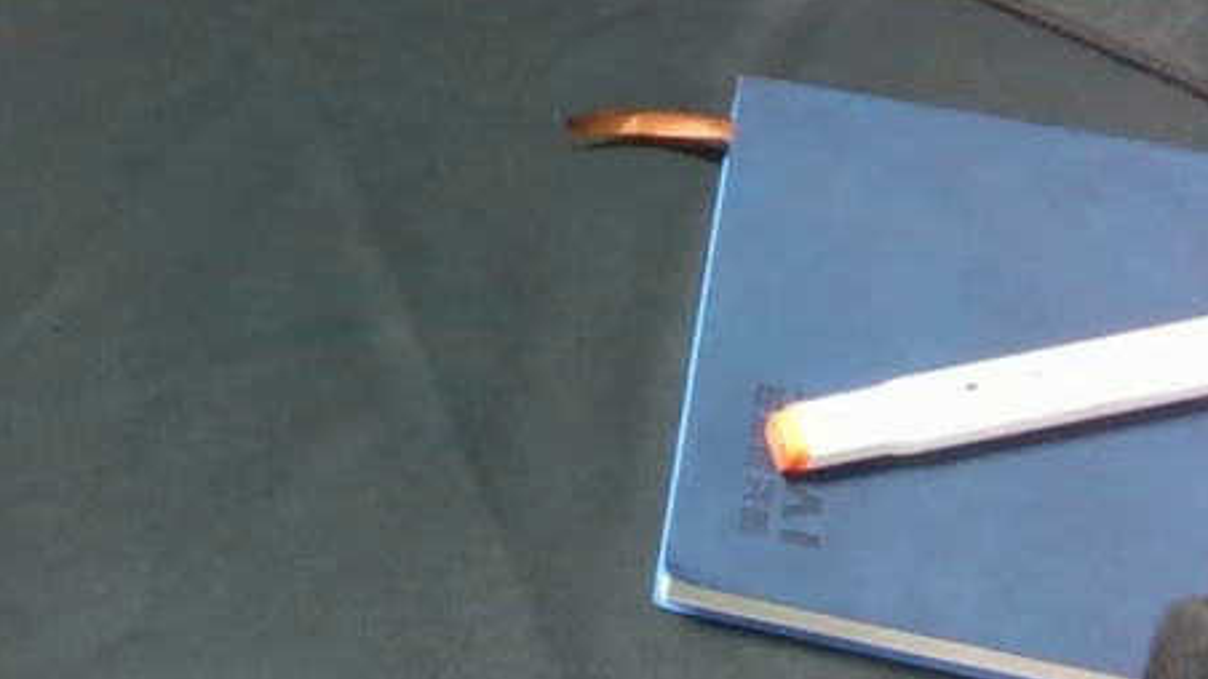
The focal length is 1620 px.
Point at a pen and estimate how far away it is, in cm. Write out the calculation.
Position in the image: (1022, 394)
Endpoints: (996, 358), (1010, 437)
Size in pixels = sqrt((1010 - 996)^2 + (437 - 358)^2) = 80 px
Actual size ≈ 1.8 cm
Distance = focal length * actual size / size in pixels = 1620 * 1.8 / 80 = 36.5 cm
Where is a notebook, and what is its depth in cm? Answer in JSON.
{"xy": [968, 231], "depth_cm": 40.8}
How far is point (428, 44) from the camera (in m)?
0.461
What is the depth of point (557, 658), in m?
0.361
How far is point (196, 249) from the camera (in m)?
0.422
